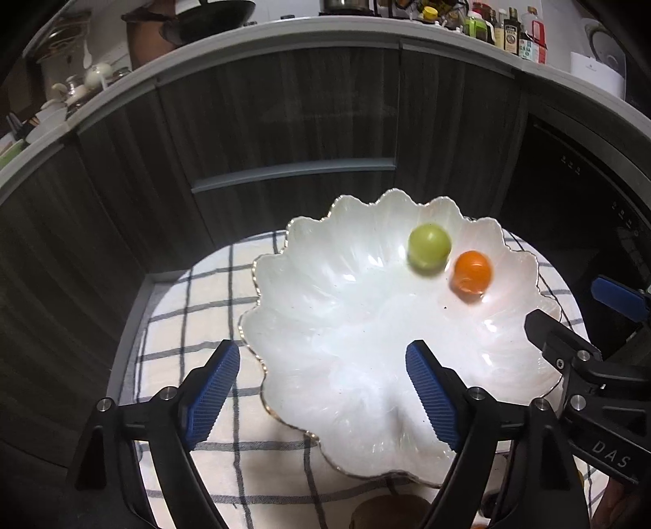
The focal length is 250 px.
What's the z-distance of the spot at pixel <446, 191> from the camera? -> 683 millimetres
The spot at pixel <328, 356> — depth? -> 220 millimetres
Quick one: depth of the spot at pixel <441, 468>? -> 116 millimetres
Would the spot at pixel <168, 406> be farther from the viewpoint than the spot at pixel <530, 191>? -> no
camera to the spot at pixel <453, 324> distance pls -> 228 millimetres
